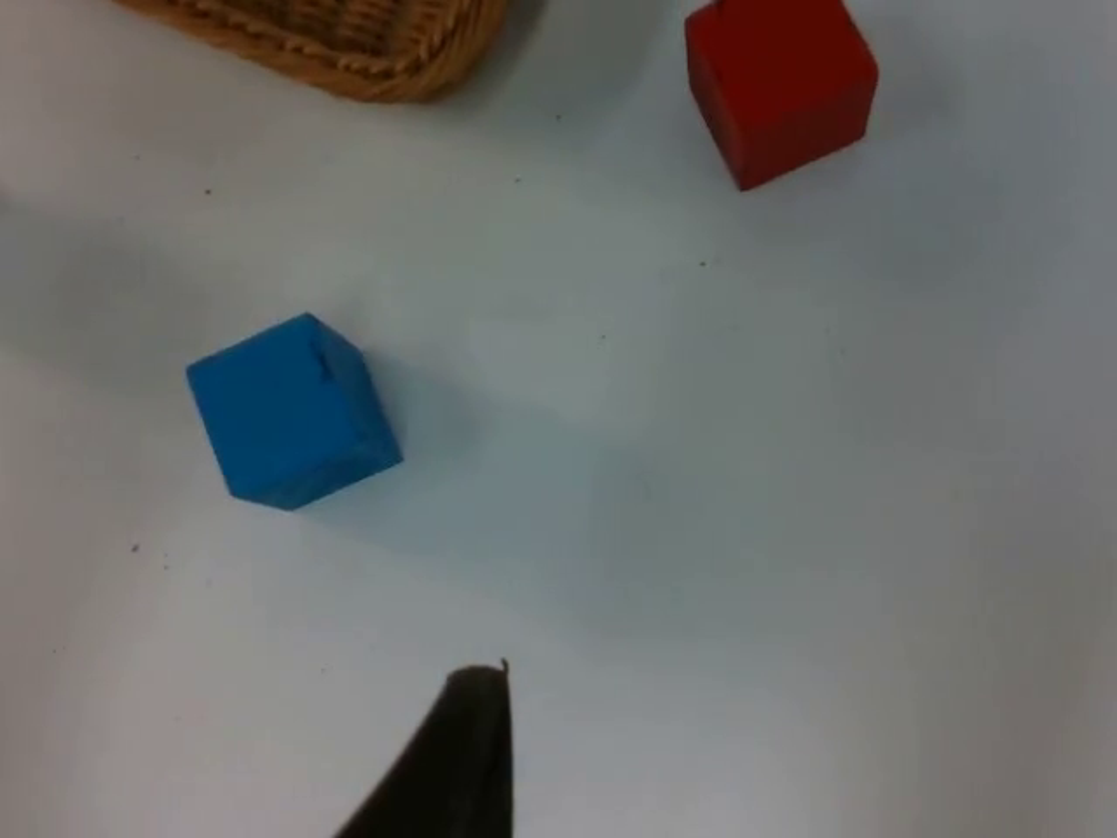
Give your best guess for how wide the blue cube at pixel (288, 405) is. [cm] 6.2 centimetres
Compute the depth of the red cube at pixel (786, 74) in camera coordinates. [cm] 35.4 centimetres
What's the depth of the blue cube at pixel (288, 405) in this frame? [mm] 359 millimetres
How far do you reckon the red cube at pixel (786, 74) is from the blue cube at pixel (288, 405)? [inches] 7.8 inches
